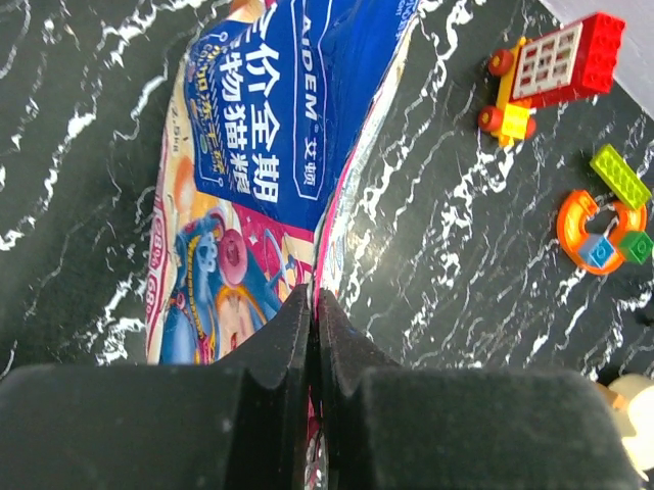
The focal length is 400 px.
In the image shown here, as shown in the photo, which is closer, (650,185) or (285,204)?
(285,204)

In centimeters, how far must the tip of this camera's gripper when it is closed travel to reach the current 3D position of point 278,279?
3.0

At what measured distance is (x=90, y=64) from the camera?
35.9cm

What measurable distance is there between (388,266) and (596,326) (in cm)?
34.8

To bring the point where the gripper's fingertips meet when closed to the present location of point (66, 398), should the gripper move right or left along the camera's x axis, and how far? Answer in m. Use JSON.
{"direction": "left", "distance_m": 0.018}

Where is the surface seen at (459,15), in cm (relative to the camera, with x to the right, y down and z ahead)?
(15.8, -26.2, 44.6)

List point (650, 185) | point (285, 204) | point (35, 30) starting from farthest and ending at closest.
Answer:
point (650, 185) → point (35, 30) → point (285, 204)

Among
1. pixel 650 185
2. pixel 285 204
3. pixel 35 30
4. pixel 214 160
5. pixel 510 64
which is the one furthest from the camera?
pixel 650 185

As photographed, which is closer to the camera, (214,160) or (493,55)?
(214,160)

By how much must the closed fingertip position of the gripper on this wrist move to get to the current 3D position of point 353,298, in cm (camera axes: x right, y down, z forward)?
(4.1, 4.0, 31.4)

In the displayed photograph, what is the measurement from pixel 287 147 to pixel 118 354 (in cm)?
33.7

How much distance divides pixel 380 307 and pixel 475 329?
0.461 ft

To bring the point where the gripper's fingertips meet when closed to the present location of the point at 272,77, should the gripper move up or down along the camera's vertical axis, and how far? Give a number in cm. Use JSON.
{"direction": "up", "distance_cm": 9.3}

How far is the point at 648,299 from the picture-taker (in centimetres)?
59.3

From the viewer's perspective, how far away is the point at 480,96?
18.46 inches

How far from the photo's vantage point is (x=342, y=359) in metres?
0.08

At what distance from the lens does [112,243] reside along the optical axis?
0.39 meters

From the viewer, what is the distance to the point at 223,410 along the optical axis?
0.102ft

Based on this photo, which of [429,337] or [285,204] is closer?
[285,204]

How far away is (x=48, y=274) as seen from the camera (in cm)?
37.5

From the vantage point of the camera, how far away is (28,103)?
0.35 m

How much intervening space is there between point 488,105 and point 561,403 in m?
0.51

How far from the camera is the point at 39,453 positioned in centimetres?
2.9

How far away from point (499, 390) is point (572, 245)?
58.3cm

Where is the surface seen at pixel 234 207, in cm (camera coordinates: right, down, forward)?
(-4.3, -2.0, 20.2)

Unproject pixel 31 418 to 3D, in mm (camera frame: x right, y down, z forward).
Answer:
(-22, 13, 31)

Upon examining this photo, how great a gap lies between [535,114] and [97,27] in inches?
19.27
